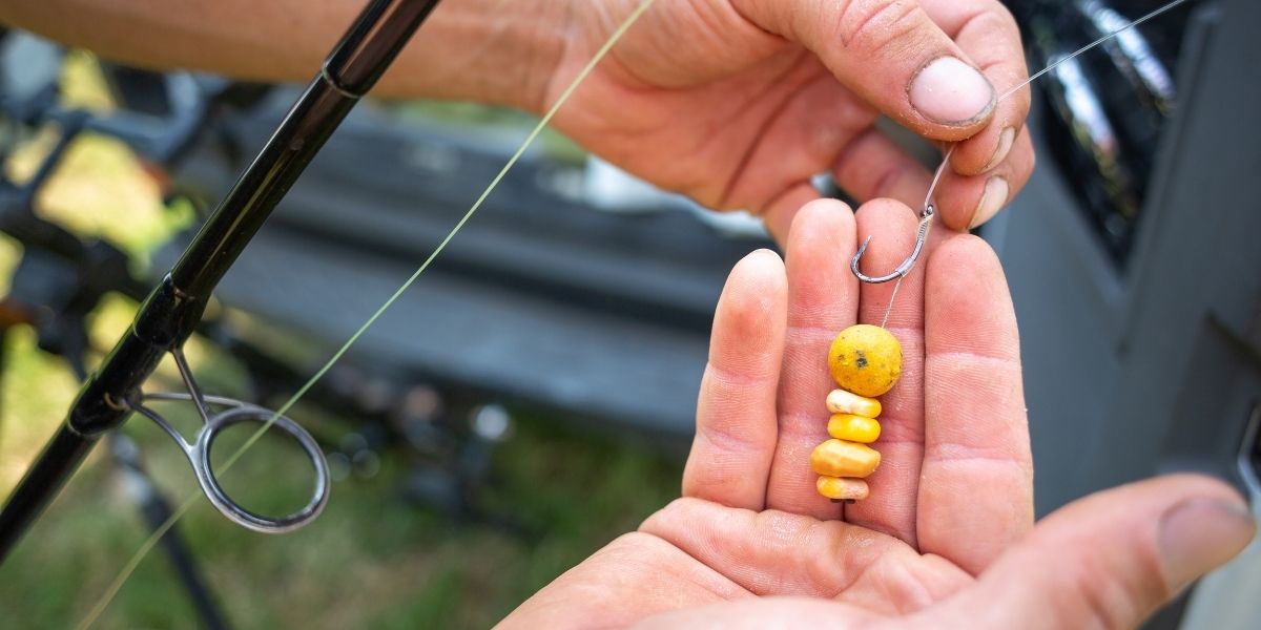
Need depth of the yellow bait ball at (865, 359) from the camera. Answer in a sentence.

In this image, the depth of the yellow bait ball at (865, 359) is roughly 285 millimetres.

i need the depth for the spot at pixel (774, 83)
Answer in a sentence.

The scene depth at the spot at pixel (774, 83) is 367 millimetres.

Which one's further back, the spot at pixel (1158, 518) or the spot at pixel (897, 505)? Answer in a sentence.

Between the spot at pixel (1158, 518) and the spot at pixel (897, 505), the greater distance from the camera belongs to the spot at pixel (897, 505).

